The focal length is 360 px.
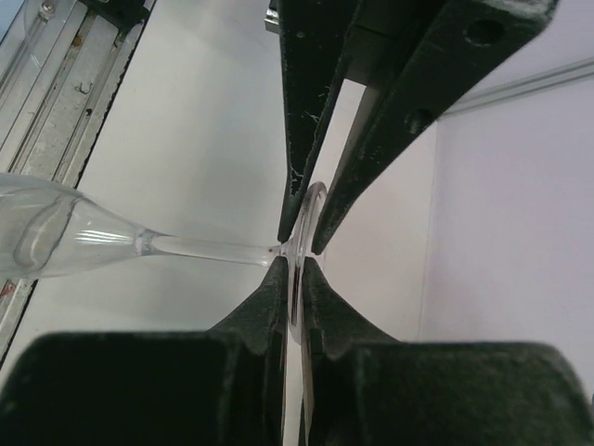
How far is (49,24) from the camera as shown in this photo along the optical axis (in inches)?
12.83

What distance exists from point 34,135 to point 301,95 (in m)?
0.307

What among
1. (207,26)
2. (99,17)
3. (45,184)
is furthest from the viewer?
(207,26)

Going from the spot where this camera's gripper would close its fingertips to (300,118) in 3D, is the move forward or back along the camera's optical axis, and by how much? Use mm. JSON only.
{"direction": "back", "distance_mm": 30}

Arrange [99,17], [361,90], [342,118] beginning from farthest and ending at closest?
[361,90]
[342,118]
[99,17]

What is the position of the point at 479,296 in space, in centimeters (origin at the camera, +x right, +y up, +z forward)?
(38.1, -15.7, 76.6)

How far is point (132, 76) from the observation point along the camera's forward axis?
0.379 m

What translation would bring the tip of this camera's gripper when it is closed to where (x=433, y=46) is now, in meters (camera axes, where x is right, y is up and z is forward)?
(0.034, 0.058, -0.064)

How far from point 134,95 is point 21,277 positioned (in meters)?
0.204

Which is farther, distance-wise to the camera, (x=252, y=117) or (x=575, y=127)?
(x=575, y=127)

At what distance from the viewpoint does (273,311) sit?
0.090m

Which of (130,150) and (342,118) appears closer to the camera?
(130,150)

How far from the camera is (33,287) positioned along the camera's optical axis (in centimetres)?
30.3

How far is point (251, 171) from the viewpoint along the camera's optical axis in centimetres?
48.6

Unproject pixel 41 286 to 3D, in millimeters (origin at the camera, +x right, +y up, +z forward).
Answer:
(-221, -55, 307)

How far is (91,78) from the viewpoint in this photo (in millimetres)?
349

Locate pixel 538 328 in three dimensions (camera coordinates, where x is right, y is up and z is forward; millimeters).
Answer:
(448, -198, 673)

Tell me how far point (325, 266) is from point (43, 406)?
1.825 ft

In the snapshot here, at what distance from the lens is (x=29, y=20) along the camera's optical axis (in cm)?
31.4

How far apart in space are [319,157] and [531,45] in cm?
55.3

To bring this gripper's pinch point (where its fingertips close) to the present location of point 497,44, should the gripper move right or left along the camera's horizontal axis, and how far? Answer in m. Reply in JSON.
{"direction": "right", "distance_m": 0.046}

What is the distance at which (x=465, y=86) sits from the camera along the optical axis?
9.4 cm

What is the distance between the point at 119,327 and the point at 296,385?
11.73 inches

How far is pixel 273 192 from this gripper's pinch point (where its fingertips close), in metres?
0.368

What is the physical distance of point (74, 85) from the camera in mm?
337

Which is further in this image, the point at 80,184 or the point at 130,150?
the point at 130,150

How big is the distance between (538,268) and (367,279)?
1.154 ft
